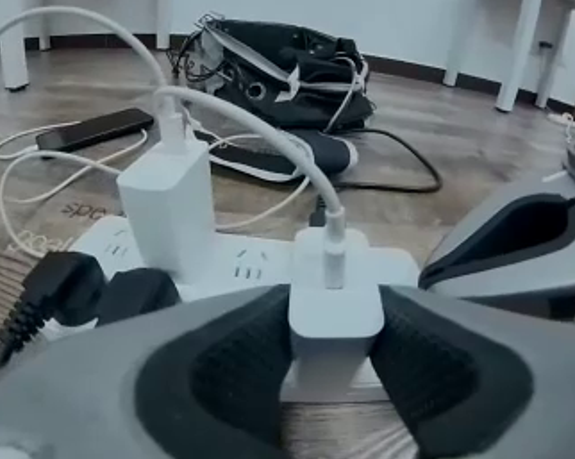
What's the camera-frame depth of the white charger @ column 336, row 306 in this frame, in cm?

The camera is 9.3 cm from the white charger @ column 336, row 306.

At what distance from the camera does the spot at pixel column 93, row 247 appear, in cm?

Roughly 16.3 cm.

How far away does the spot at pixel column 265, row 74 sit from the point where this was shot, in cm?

Around 36.4 cm.

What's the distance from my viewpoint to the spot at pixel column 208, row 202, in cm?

I'd say 15.8 cm.

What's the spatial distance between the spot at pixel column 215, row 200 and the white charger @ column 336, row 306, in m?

Roughly 0.195 m.

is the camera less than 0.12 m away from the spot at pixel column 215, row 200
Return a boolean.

False

